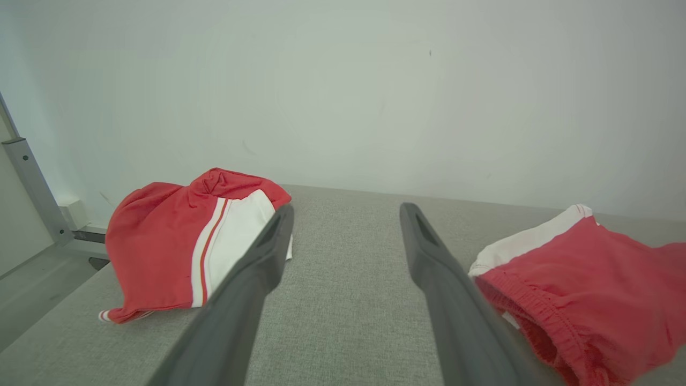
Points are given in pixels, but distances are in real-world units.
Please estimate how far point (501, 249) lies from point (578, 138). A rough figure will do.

46 centimetres.

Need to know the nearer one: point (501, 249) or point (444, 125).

Point (501, 249).

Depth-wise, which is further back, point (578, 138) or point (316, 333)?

Point (578, 138).

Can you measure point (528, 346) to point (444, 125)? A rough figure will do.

46 centimetres.

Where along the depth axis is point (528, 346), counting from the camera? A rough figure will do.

20 centimetres.

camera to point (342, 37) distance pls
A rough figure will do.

50 centimetres.

